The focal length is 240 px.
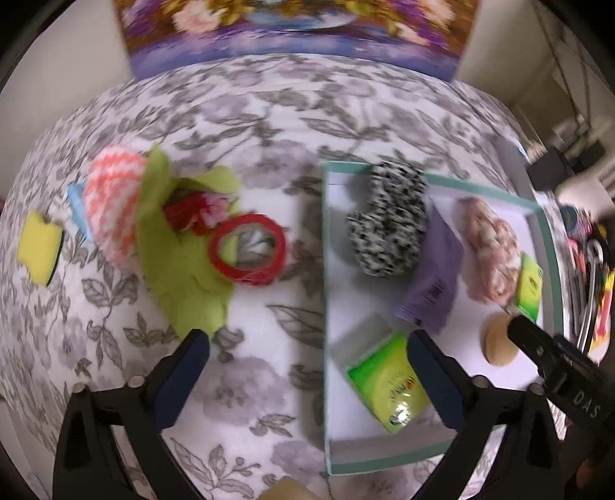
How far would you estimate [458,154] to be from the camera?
0.22 m

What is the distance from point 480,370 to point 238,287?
230 millimetres

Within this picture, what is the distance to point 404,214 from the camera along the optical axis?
16.0 cm

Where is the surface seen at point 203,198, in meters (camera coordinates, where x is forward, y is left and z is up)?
(0.164, 0.079, 0.050)

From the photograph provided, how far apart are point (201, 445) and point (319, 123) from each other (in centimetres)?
32.7

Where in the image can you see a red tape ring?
(248, 250)

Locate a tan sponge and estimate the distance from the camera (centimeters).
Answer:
[498,342], 15.2 centimeters

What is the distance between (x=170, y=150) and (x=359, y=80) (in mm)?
258

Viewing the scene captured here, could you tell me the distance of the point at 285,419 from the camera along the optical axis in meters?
0.15

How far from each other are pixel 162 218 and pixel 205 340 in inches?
3.82

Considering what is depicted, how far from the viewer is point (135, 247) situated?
15.1 centimetres

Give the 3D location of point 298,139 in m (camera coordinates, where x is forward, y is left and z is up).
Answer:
(0.212, 0.008, 0.125)

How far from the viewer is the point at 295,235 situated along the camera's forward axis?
0.613 feet

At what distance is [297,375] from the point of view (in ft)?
0.53

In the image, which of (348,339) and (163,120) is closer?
(348,339)

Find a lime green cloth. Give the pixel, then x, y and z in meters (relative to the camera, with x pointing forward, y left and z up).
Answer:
(181,269), at (0.162, 0.095, -0.004)

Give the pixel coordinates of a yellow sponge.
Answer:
(39, 248)

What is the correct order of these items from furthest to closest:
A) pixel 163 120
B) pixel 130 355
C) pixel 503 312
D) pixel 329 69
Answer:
pixel 329 69 > pixel 163 120 > pixel 503 312 > pixel 130 355

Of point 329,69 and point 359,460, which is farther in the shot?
point 329,69

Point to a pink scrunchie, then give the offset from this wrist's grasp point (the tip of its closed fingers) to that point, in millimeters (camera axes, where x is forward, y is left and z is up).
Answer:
(488, 250), offset (35, -164, 47)

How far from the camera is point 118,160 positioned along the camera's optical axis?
0.15m

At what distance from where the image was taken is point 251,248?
18.3 cm

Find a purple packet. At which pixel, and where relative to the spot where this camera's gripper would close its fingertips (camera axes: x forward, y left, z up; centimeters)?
(434, 277), offset (0.3, -8.1, 2.6)
